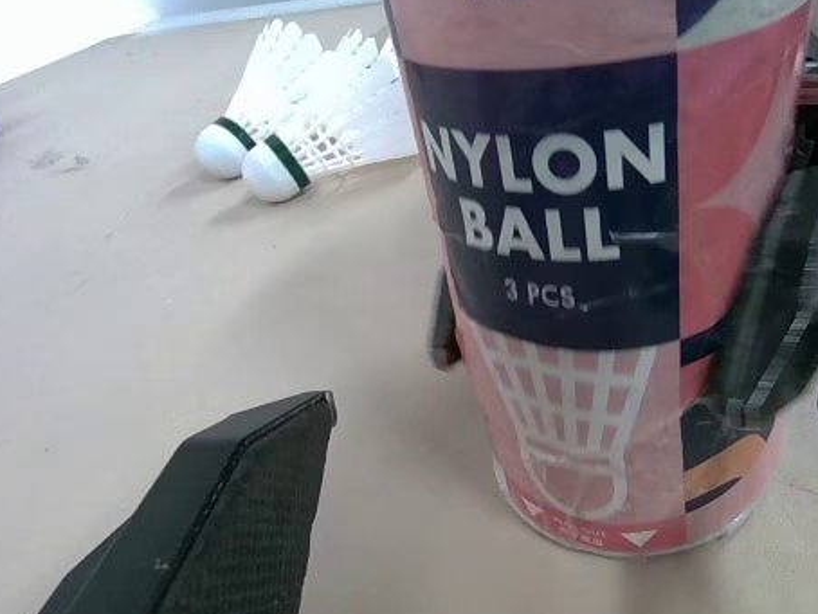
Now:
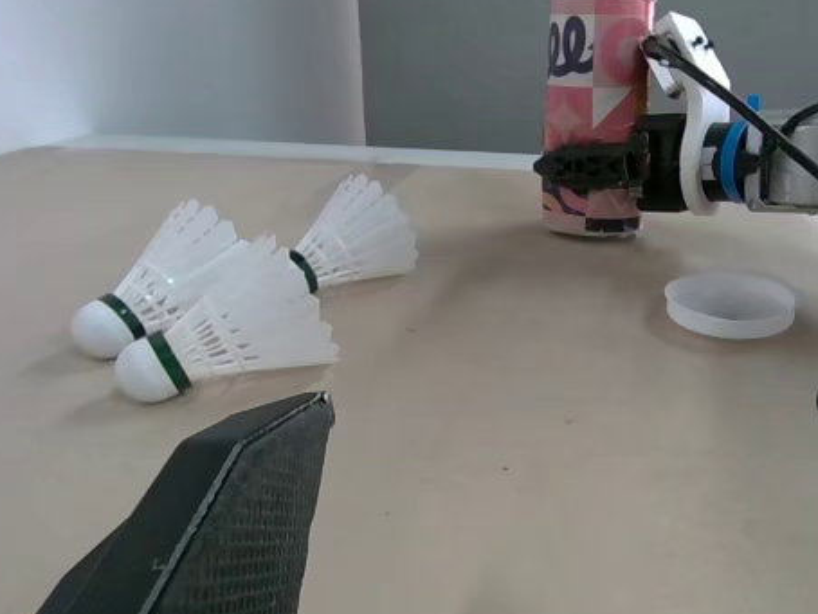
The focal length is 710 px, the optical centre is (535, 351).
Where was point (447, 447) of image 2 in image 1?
hidden
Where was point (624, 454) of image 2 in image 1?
hidden
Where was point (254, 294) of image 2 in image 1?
[349, 93]
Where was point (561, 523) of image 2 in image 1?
hidden
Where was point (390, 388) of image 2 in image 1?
hidden
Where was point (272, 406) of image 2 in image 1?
on the gripper
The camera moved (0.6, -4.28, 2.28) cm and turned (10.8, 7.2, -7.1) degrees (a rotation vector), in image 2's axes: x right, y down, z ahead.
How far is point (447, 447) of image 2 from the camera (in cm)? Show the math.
Same point in image 1: hidden, so can't triangulate
Estimated depth ≈ 24.6 cm
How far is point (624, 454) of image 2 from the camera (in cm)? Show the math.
Same point in image 1: hidden, so can't triangulate
Estimated depth ≈ 24.4 cm
